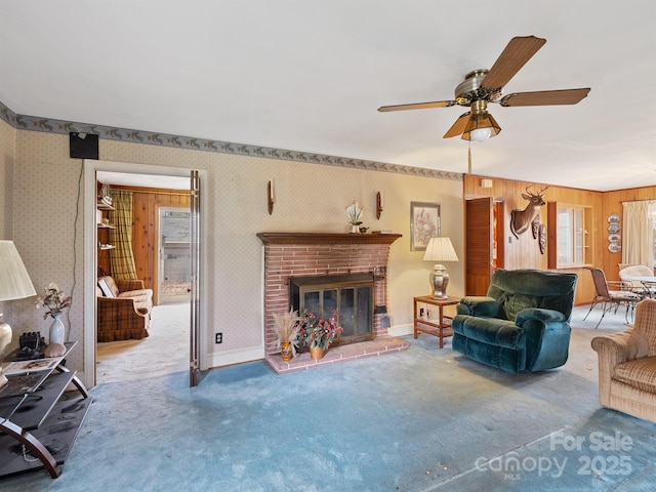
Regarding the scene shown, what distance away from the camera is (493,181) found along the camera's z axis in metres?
5.55

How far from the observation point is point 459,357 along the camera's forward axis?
3.73 m

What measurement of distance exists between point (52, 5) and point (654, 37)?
3018 mm

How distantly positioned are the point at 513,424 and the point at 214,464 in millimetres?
2039

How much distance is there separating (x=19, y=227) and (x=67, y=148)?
78cm

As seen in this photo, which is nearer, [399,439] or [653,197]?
[399,439]

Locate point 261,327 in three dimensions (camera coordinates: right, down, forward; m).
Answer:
(-0.76, 0.93, 3.77)

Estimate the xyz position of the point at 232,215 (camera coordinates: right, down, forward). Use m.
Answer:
(-1.05, -0.33, 3.59)

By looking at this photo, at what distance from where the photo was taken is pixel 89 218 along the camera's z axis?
3006mm

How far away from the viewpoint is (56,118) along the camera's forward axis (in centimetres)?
287

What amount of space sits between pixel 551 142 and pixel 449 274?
7.39 ft

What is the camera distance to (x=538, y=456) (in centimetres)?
201

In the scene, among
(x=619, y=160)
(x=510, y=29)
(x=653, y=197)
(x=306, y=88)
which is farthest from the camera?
(x=653, y=197)

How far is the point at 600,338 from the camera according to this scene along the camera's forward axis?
262 centimetres

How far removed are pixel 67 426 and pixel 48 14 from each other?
2.54m

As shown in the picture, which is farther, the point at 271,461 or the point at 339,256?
the point at 339,256

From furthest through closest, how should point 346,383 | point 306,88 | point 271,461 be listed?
1. point 346,383
2. point 306,88
3. point 271,461

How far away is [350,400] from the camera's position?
8.96 ft

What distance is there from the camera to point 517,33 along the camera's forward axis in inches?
67.4

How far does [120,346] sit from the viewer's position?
4.20m

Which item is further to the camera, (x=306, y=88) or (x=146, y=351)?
(x=146, y=351)

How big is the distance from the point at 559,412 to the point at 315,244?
272cm

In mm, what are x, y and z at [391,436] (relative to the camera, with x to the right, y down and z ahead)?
(426, 1285, 2223)
